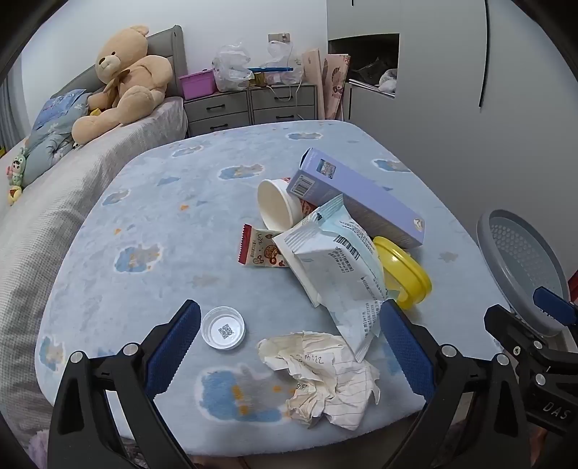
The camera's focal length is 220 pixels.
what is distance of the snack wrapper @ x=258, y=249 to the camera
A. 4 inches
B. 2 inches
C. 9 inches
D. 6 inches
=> C
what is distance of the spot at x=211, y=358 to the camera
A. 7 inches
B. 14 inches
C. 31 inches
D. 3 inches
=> A
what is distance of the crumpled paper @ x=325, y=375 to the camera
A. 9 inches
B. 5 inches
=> B
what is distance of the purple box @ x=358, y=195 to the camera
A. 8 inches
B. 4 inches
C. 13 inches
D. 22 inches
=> A
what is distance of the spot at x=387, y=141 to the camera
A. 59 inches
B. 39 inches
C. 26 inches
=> B
